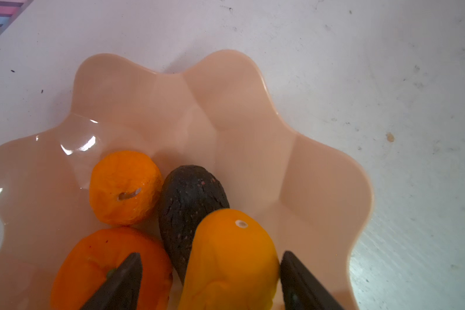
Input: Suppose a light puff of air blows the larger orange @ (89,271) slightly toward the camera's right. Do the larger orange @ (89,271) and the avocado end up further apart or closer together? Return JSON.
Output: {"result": "closer together"}
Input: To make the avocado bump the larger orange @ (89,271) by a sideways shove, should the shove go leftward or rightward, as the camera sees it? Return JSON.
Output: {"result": "leftward"}
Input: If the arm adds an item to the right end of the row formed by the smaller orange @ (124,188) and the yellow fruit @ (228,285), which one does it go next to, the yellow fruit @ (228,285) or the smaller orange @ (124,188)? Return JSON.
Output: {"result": "the yellow fruit"}
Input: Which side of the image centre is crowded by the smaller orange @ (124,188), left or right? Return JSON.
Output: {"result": "left"}
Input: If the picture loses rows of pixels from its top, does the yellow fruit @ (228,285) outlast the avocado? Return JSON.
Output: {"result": "yes"}
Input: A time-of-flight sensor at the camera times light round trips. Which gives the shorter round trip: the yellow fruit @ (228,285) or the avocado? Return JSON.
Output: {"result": "the yellow fruit"}
